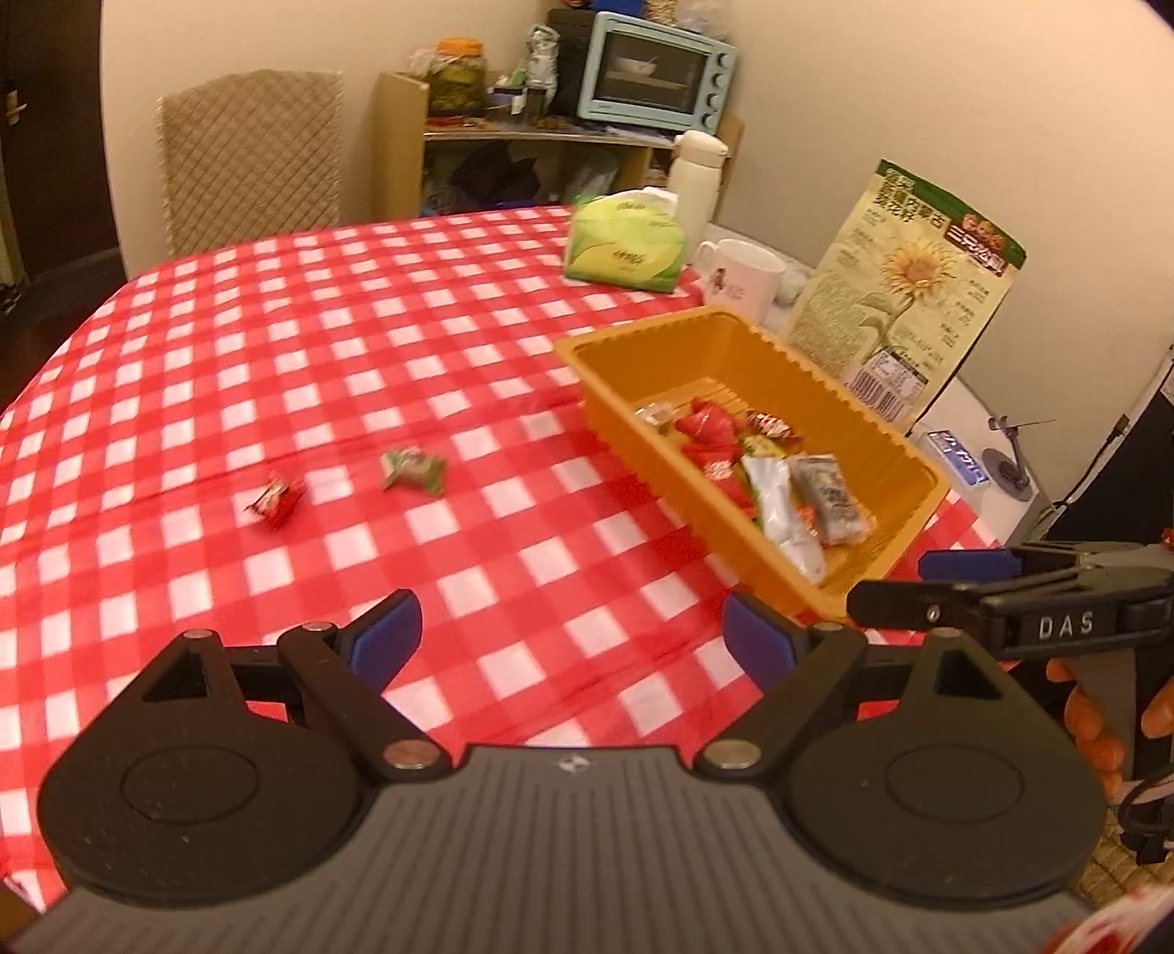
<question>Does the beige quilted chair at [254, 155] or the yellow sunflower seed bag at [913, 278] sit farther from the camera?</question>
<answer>the beige quilted chair</answer>
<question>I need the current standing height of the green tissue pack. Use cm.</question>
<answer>10.1 centimetres</answer>
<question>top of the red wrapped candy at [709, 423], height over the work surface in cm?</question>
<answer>3.7 centimetres</answer>
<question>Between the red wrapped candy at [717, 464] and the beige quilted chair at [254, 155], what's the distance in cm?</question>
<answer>117.9 centimetres</answer>
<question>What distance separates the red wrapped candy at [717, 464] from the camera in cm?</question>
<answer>38.6 centimetres</answer>
